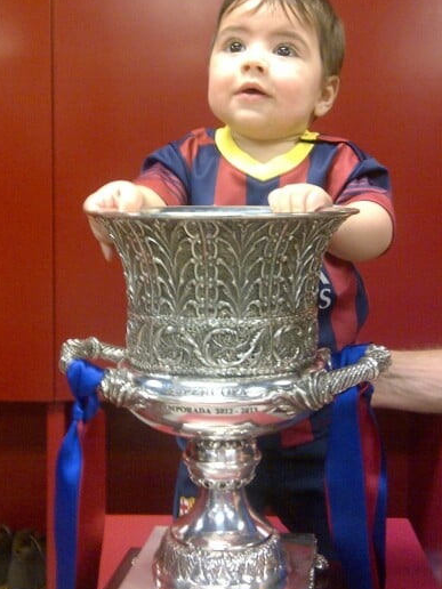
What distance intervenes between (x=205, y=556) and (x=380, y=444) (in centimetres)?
23

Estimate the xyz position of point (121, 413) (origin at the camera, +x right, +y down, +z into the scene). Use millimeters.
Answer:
(-259, 311, 2088)

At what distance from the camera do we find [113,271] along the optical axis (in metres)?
1.79

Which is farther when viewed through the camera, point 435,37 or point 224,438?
point 435,37

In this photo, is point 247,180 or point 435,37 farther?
point 435,37

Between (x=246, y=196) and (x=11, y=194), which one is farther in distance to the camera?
(x=11, y=194)

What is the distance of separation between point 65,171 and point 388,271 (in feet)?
2.49

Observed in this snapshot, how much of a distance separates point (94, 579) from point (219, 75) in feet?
1.93

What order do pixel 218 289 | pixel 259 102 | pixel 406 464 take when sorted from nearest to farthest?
pixel 218 289 → pixel 259 102 → pixel 406 464

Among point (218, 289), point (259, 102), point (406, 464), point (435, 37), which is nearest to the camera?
point (218, 289)

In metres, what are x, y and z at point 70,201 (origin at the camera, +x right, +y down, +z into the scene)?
(-0.34, -0.21, 1.77)

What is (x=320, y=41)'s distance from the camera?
37.0 inches

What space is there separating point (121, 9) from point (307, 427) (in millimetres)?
1096

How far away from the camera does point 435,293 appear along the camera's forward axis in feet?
5.84

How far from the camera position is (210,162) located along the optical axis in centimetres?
101

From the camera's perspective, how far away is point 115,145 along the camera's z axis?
1756 mm

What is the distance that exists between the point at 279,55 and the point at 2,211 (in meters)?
1.03

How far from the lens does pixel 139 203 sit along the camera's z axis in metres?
0.87

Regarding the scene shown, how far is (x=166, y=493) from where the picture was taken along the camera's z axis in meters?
2.14

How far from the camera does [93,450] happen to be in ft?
2.87

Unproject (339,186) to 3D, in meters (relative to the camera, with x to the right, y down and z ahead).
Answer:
(0.14, -0.13, 0.95)

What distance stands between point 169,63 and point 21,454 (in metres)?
1.12

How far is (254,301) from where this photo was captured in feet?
2.44
